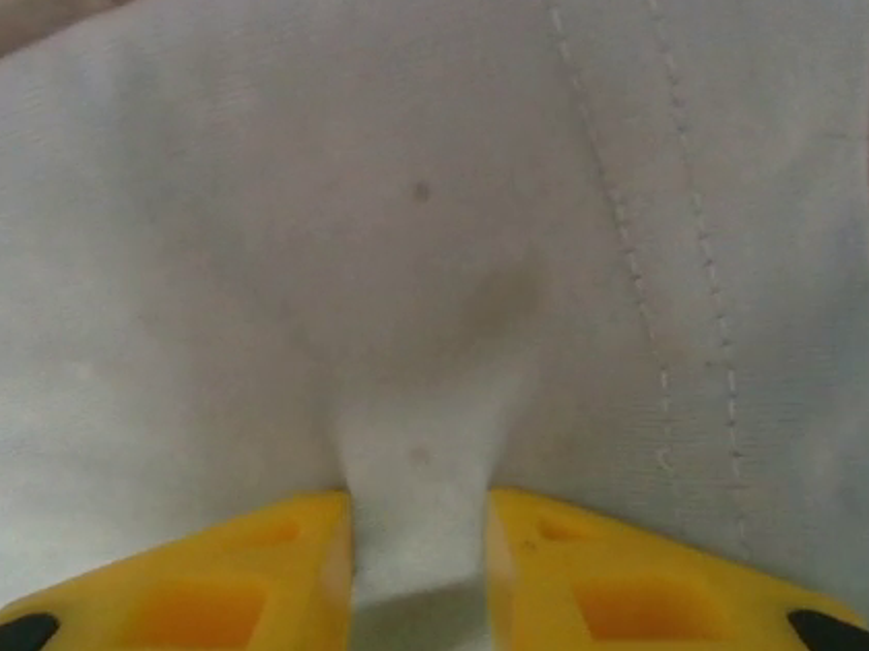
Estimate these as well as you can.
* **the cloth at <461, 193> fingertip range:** 1.7 in
